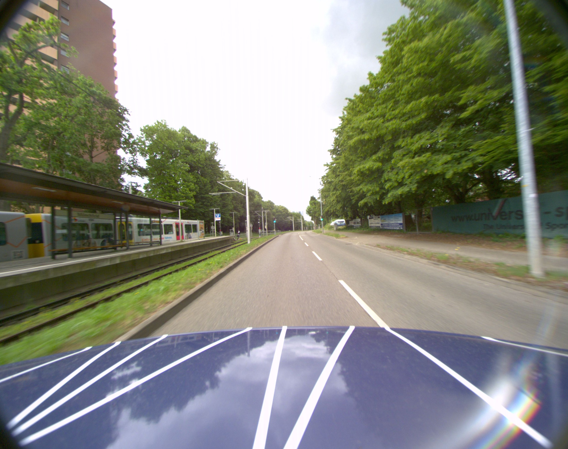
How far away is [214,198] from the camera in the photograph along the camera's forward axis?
131 feet

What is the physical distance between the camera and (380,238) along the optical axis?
17.4 m

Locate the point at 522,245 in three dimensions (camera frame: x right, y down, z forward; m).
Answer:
(9.98, 0.81, 8.40)

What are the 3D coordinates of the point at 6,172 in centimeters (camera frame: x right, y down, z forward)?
(-859, -167, 614)

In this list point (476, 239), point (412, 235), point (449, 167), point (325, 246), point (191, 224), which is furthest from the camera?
point (191, 224)

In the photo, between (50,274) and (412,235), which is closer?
(50,274)

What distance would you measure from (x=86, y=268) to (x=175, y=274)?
129 inches

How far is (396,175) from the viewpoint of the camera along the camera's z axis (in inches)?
420

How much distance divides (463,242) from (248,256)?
37.7 feet

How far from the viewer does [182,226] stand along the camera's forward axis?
24205 millimetres

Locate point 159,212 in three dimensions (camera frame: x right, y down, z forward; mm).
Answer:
(-9501, -1090, 15102)

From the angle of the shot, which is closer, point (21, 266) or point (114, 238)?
point (21, 266)

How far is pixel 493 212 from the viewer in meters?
10.3

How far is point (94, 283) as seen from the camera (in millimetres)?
8796

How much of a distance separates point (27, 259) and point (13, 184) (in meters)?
6.49

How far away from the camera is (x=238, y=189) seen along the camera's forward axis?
57.6 metres

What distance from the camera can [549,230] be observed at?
7.99 metres

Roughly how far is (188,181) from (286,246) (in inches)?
1005

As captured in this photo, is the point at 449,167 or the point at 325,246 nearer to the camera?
the point at 449,167

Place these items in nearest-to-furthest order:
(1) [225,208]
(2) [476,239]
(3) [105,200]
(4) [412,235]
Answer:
1. (3) [105,200]
2. (2) [476,239]
3. (4) [412,235]
4. (1) [225,208]

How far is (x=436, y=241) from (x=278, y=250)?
972 cm

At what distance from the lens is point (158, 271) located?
36.7 ft

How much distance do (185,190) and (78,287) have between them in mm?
26572
